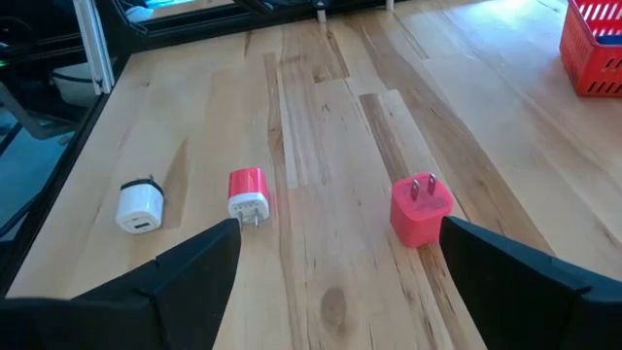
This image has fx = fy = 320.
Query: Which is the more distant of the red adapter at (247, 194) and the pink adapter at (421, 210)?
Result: the red adapter
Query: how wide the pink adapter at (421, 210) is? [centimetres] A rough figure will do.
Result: about 4 centimetres
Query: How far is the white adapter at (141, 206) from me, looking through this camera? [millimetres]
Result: about 248 millimetres
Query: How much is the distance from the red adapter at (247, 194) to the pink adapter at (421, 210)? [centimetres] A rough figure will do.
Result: about 13 centimetres
